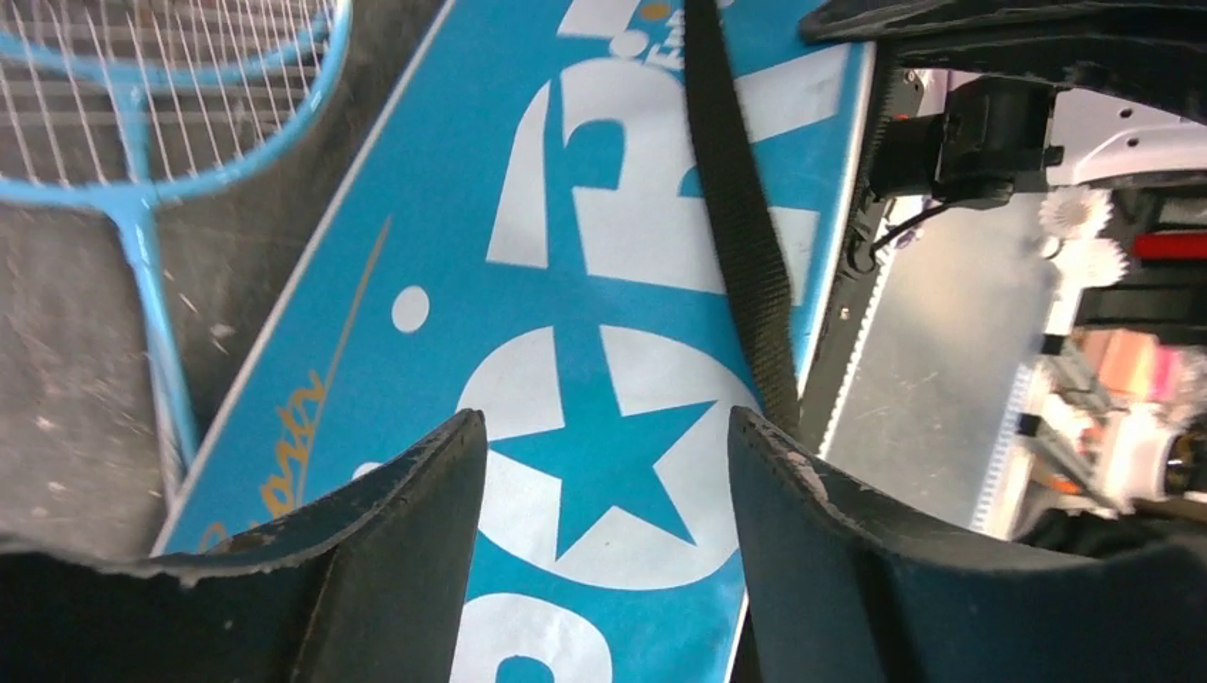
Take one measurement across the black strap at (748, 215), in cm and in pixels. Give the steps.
Actual size: about 1.7 cm
Endpoints: (711, 225), (769, 210)
Apparent size = sqrt((769 - 711)^2 + (225 - 210)^2) = 60 px
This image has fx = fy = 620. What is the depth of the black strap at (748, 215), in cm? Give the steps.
Distance = focal length * actual size / apparent size = 620 * 1.7 / 60 = 17.6 cm
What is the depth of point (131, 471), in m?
0.259
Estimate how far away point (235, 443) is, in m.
0.238
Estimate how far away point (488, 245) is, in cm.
20.7
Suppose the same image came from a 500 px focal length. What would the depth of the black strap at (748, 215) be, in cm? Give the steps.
Distance = focal length * actual size / apparent size = 500 * 1.7 / 60 = 14.2 cm
